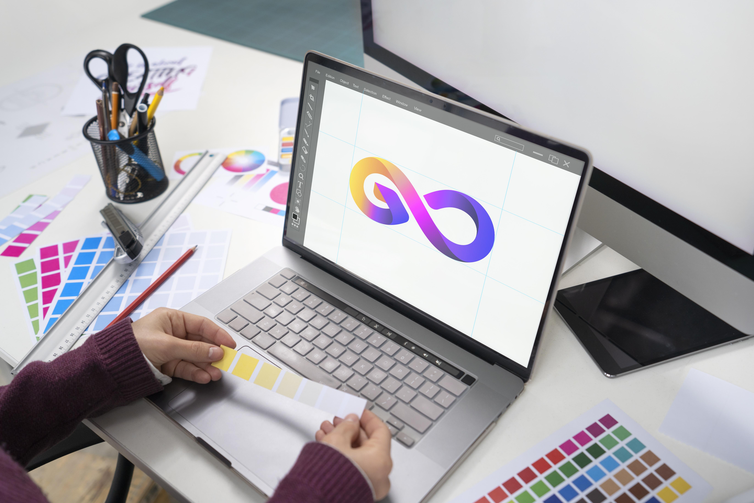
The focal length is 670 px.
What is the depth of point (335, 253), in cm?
71.9
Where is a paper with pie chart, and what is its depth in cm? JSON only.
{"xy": [240, 183], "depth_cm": 92.1}
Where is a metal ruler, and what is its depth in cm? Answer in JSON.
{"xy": [120, 271], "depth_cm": 78.5}
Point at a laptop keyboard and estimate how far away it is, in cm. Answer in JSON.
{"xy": [349, 352], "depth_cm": 64.9}
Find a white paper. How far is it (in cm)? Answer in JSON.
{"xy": [162, 73], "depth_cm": 120.6}
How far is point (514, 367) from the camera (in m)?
0.620
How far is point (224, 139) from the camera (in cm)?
101.5
